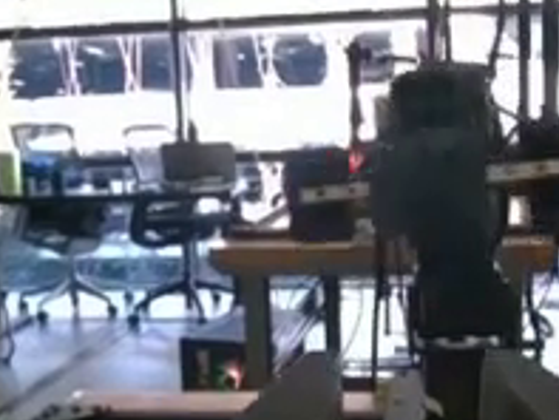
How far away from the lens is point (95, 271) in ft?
14.697

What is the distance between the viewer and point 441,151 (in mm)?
557

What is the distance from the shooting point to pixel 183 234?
4.058 m

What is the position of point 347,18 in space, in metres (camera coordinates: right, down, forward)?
(0.348, -0.957, 4.624)

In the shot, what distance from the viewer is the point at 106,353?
176.38 inches

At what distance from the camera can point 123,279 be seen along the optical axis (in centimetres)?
445.9

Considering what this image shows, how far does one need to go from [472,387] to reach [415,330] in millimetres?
66

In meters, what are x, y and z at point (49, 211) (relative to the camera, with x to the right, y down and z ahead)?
(-1.059, 0.009, 4.341)

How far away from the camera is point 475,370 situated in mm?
735

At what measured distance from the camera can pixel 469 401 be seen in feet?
2.420

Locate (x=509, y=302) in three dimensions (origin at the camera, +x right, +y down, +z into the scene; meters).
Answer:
(0.182, 0.073, 0.713)

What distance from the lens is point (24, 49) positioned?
488.4 cm

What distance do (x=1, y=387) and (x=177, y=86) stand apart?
1730 mm

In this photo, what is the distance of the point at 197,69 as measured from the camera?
4751 mm
